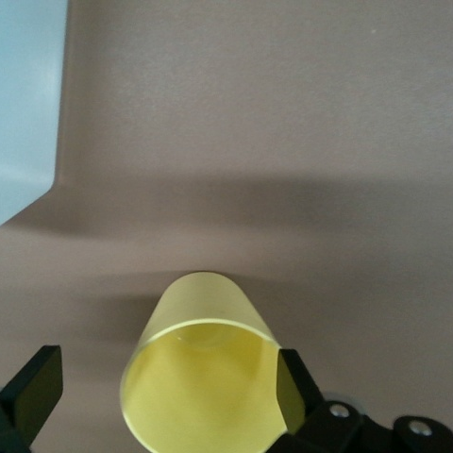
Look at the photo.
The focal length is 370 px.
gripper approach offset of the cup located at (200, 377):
0.045 metres
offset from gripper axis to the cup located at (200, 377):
Right by 0.014 metres, down by 0.027 metres
